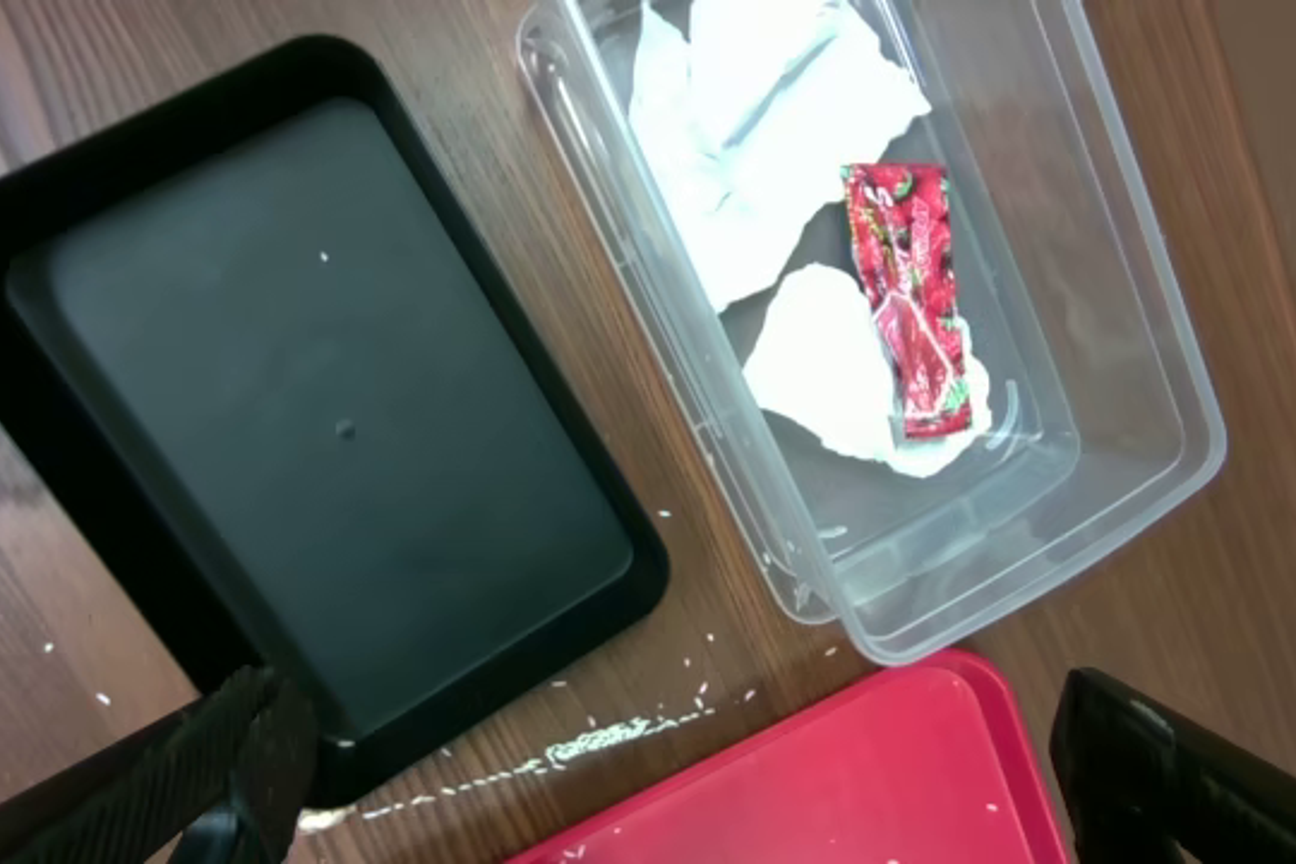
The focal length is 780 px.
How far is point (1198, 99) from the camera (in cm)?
43.5
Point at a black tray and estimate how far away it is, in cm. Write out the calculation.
Pixel: (214, 301)
Opposite edges: (110, 129), (472, 721)
Apparent span = √((472 − 110)² + (721 − 129)²) = 694 px
Actual span ≈ 28.3 cm
Depth = focal length × actual span ÷ apparent span = 780 × 28.3 ÷ 694 = 31.8 cm
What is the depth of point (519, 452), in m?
0.361
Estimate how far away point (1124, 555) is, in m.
0.443
